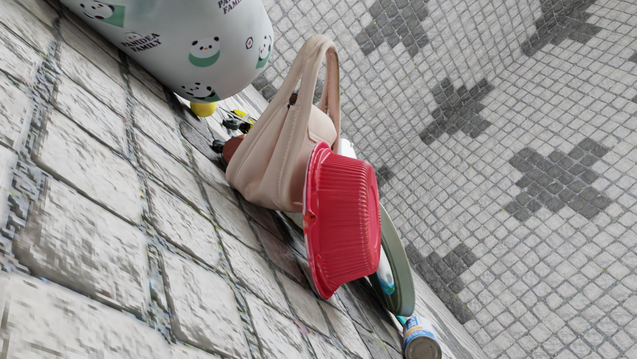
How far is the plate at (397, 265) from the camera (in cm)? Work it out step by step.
Endpoints: (380, 205), (407, 316)
Physical size ~ 20.6 cm
Apparent size = sqrt((407 - 380)**2 + (316 - 205)**2) = 114 px
Focal length ~ 460 px
Distance = focal length * physical size / apparent size = 460 * 20.6 / 114 = 83.1 cm
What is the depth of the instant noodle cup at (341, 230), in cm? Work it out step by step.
Endpoints: (326, 142), (325, 299)
Physical size ~ 19.0 cm
Apparent size = sqrt((326 - 325)**2 + (299 - 142)**2) = 157 px
Distance = focal length * physical size / apparent size = 460 * 19.0 / 157 = 55.7 cm
